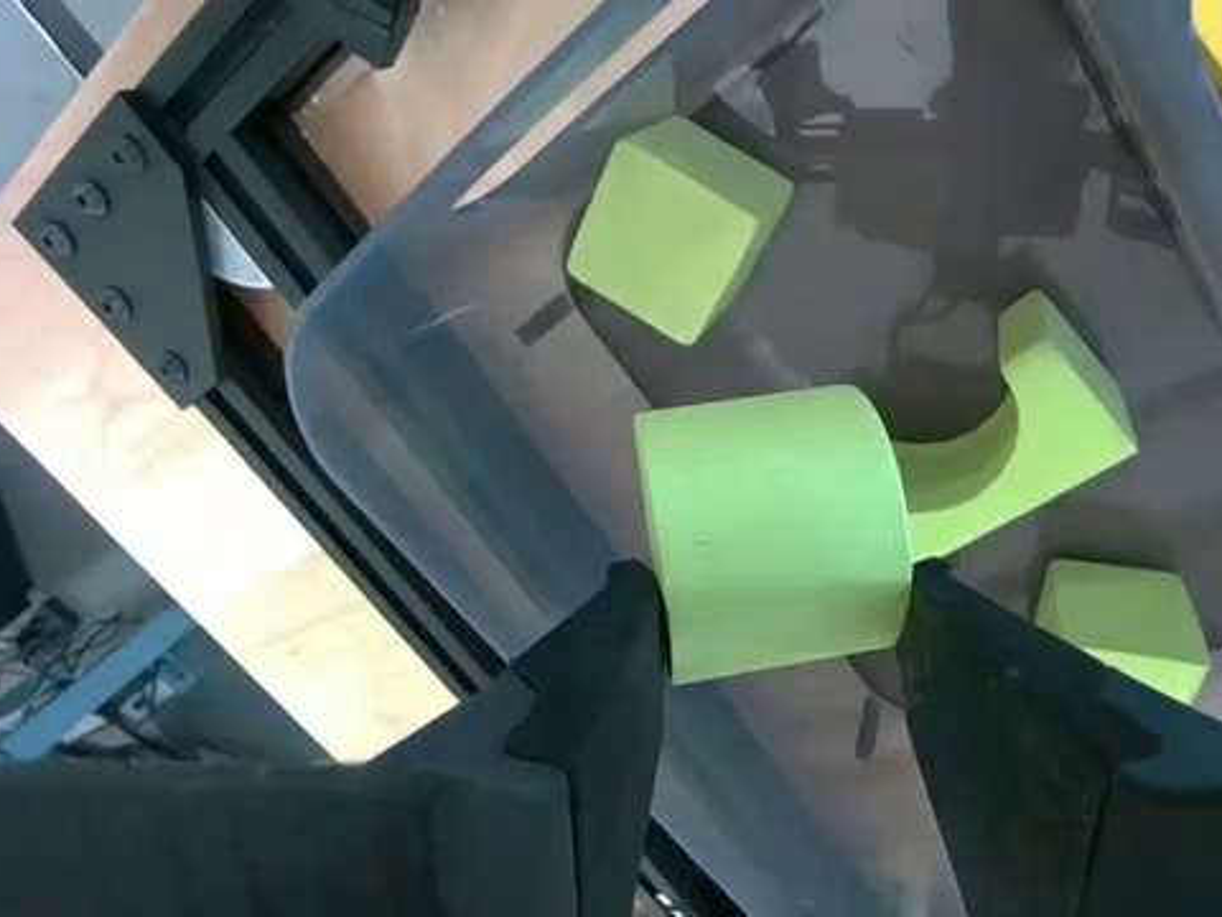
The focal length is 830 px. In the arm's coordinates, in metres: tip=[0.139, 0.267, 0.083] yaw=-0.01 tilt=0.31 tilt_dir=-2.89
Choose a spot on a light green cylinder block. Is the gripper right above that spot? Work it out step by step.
Light green cylinder block: pixel (767, 531)
Spot straight below the gripper: (775, 608)
Error right in the image ≈ 0.000 m
Error up in the image ≈ 0.017 m
Image right, in the arm's axes = (cos(yaw), sin(yaw)) = (cos(-0.01), sin(-0.01)) = (1.000, -0.010)
Image up, in the arm's axes = (-sin(yaw), cos(yaw)) = (0.010, 1.000)
Move = error right × image right + error up × image up = 0.000 × (1.000, -0.010) + 0.017 × (0.010, 1.000) = (0.000, 0.017) m
New position = tip + move = (0.139, 0.267) + (0.000, 0.017) = (0.139, 0.284) m
Length of the move = √(0.000² + 0.017²) = 0.017 m
Lined up (within 0.02 m)? 0.017 < 0.02, so yes
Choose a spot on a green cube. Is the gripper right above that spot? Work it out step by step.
Green cube: pixel (673, 230)
Spot straight below the gripper: (775, 608)
Error right in the image ≈ -0.032 m
Error up in the image ≈ 0.040 m
Image right, in the arm's axes = (cos(yaw), sin(yaw)) = (cos(-0.01), sin(-0.01)) = (1.000, -0.010)
Image up, in the arm's axes = (-sin(yaw), cos(yaw)) = (0.010, 1.000)
Move = error right × image right + error up × image up = -0.032 × (1.000, -0.010) + 0.040 × (0.010, 1.000) = (-0.032, 0.040) m
New position = tip + move = (0.139, 0.267) + (-0.032, 0.040) = (0.107, 0.307) m
Length of the move = √((-0.032)² + 0.040²) = 0.051 m
Lined up (within 0.02 m)? 0.051 ≥ 0.02, so no
